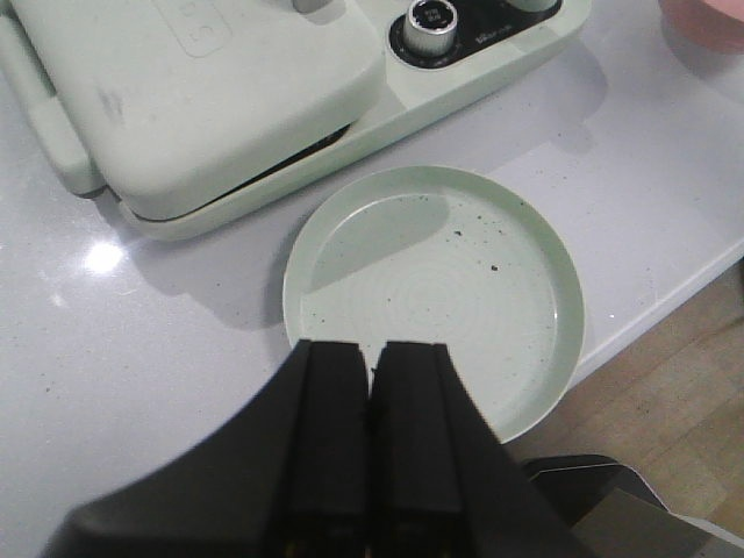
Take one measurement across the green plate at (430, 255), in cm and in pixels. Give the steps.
True size ≈ 18.4 cm
Edges: (307, 222), (580, 349)
Apparent size = √((580 − 307)² + (349 − 222)²) = 301 px
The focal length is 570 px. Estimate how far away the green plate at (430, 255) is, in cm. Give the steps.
Depth = focal length × true size / apparent size = 570 × 18.4 / 301 = 34.8 cm
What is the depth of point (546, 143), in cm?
42.7
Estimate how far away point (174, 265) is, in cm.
36.6
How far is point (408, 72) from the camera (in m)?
0.37
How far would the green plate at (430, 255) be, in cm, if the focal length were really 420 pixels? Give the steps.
Depth = focal length × true size / apparent size = 420 × 18.4 / 301 = 25.7 cm
